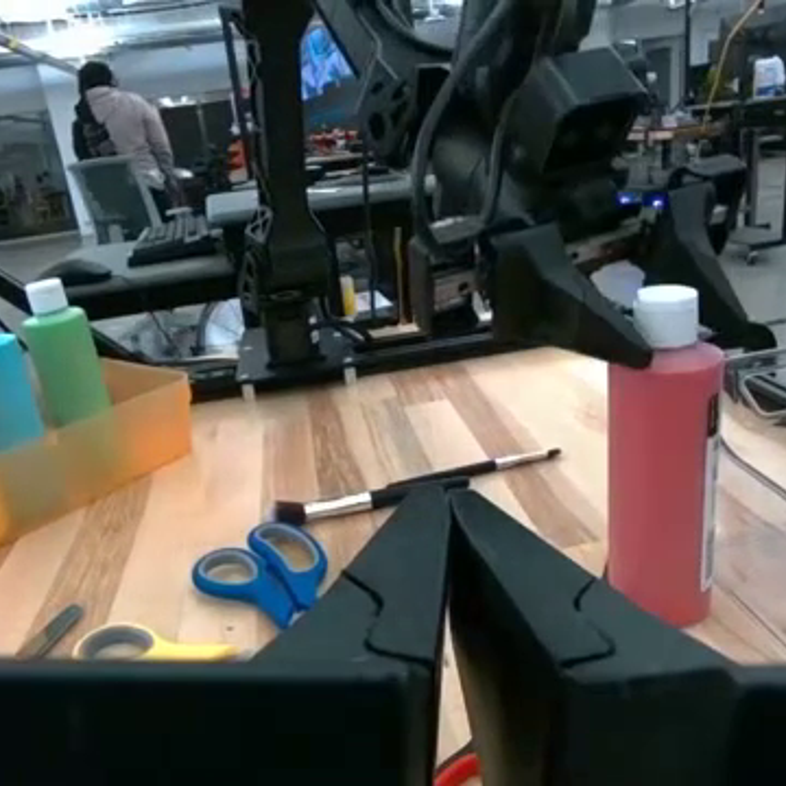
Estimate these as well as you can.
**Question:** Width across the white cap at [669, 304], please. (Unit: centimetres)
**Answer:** About 2.6 centimetres across.

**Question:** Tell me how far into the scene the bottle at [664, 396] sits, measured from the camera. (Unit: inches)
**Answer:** 11.9 inches, roughly.

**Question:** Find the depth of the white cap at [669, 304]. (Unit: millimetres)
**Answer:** Estimated at 302 millimetres.

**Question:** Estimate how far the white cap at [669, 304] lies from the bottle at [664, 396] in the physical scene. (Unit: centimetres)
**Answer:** That's roughly 3.9 centimetres.

